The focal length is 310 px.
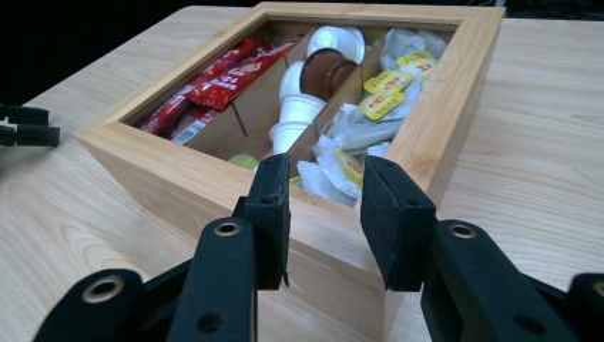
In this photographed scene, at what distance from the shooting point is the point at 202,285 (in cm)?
5.4

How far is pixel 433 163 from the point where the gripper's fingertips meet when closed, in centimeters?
5.7

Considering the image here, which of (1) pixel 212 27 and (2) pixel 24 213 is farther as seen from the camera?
(1) pixel 212 27

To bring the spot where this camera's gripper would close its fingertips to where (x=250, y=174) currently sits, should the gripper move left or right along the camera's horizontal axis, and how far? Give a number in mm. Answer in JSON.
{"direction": "left", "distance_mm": 34}

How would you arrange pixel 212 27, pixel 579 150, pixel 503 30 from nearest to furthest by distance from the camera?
pixel 579 150, pixel 503 30, pixel 212 27

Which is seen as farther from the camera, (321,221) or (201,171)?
(201,171)

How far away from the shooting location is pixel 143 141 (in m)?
0.19

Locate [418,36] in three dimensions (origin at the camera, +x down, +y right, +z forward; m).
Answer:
(-0.109, 0.095, 0.250)

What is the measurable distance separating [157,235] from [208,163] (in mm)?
125

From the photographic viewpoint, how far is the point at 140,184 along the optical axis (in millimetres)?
213

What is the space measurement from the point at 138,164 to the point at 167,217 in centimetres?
8.1

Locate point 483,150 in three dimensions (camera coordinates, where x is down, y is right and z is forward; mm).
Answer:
(-16, 146, 247)

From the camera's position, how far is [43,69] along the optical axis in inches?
29.56

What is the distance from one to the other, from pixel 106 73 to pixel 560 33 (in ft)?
2.05

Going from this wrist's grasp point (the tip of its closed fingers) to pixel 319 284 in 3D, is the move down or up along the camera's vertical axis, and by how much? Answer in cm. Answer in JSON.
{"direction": "down", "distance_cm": 4.9}

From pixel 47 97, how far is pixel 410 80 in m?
0.55

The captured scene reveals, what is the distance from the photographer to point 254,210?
73mm

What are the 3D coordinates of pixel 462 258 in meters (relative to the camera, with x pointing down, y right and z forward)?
(0.017, 0.031, 0.060)

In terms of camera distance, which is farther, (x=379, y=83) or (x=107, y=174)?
(x=107, y=174)

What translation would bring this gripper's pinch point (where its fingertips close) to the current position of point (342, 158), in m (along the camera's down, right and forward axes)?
(-0.013, 0.014, 0.061)

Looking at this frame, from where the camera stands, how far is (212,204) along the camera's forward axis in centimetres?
15.2

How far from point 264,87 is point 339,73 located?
0.204ft

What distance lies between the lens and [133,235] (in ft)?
0.85

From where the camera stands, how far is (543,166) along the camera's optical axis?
22.7cm

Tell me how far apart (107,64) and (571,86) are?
63.8 cm

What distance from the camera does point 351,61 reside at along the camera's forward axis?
236mm

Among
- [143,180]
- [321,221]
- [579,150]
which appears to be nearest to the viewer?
[321,221]
